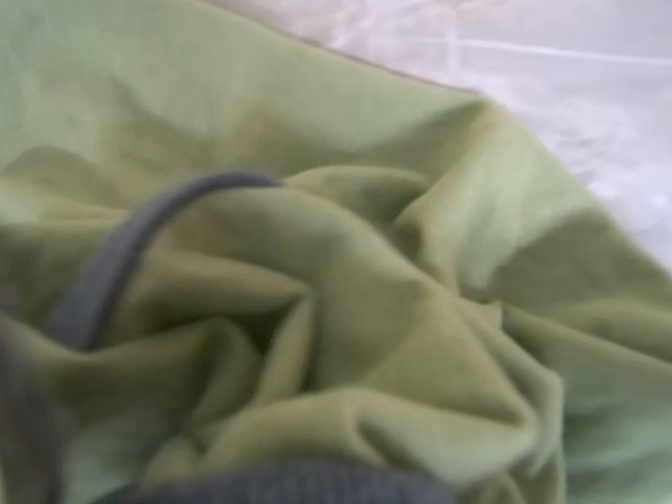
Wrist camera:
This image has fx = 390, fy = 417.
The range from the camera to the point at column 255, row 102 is 11 centimeters.
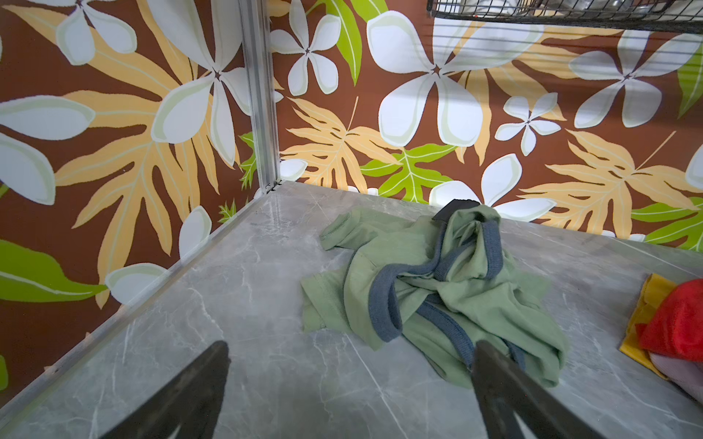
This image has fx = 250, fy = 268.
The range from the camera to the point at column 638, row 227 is 46 centimeters.
